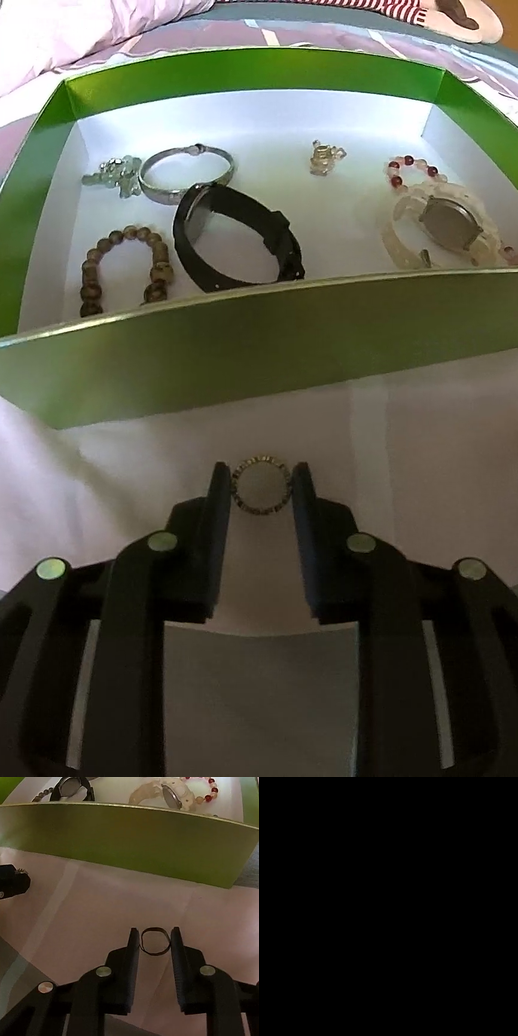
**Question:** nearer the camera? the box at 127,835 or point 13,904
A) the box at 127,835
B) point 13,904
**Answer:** A

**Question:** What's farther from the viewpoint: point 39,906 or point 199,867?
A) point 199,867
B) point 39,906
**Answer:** B

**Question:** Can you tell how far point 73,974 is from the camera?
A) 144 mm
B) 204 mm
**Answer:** A

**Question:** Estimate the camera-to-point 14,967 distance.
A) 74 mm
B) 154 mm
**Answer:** B

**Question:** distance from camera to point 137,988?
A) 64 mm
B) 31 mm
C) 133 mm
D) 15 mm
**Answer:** C

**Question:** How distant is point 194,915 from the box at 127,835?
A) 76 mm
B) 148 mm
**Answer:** A

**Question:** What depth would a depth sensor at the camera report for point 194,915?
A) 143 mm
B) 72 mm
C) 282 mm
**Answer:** A

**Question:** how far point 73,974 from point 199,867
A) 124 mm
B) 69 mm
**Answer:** A

